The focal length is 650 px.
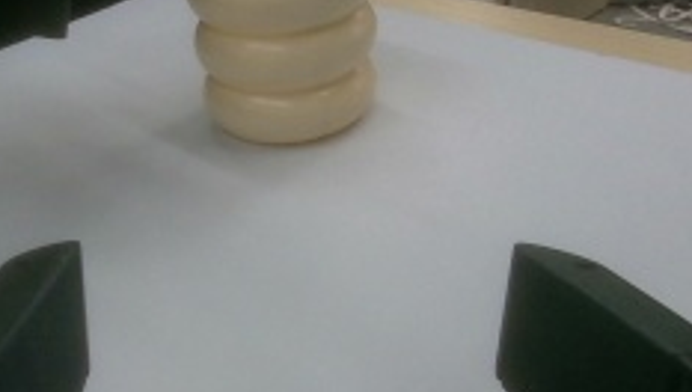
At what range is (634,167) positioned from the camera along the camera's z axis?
34.7 cm

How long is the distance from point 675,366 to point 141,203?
29.2cm

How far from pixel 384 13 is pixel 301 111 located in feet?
0.669

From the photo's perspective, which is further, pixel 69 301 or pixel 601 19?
pixel 601 19

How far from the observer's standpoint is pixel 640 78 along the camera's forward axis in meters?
0.424

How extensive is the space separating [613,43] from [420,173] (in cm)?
25.2

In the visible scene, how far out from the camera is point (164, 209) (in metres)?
0.326

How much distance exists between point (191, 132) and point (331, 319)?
0.579ft

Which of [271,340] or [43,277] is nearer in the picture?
[43,277]

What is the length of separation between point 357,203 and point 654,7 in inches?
83.43

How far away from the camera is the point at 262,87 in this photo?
1.152ft

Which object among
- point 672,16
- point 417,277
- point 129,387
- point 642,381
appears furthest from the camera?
point 672,16

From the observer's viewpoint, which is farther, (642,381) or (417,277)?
(417,277)

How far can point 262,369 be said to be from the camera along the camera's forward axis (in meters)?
0.242

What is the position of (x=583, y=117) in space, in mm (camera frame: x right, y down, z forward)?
(129, -43, 390)

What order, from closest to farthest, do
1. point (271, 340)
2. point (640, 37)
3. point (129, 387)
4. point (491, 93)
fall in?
point (129, 387)
point (271, 340)
point (491, 93)
point (640, 37)

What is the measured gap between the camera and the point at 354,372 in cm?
24.2

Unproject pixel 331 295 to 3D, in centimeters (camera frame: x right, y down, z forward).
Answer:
(-0.7, 4.2, 27.5)

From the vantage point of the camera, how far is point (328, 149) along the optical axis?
36.8cm

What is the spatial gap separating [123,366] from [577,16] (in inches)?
80.23

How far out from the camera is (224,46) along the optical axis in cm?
34.5

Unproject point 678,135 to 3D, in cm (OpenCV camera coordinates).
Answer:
(16.9, -3.1, 37.1)

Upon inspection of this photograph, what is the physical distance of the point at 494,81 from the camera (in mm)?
426
